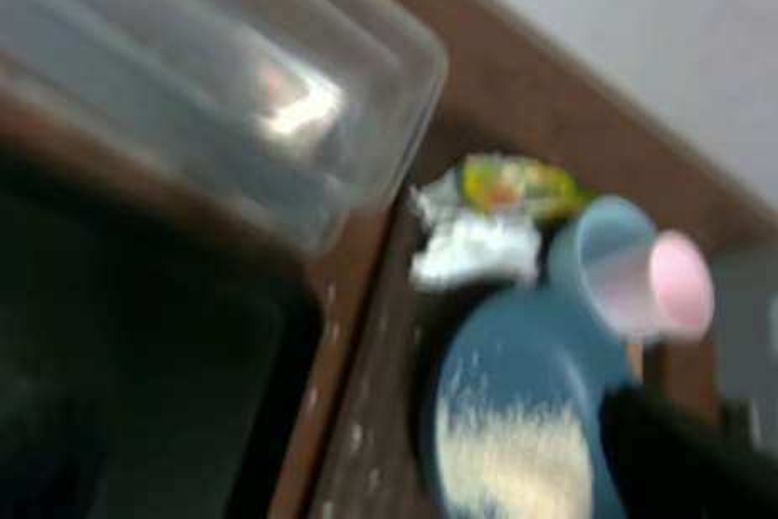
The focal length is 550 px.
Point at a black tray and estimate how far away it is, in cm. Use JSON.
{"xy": [64, 351], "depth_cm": 28.6}
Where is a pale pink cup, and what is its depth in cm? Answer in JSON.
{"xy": [649, 283], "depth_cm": 40.3}
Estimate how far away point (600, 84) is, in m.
0.604
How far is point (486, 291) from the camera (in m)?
0.434
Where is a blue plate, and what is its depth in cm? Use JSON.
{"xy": [530, 348], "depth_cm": 43.1}
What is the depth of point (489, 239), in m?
0.421
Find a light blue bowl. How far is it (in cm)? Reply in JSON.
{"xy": [612, 225], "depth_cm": 47.3}
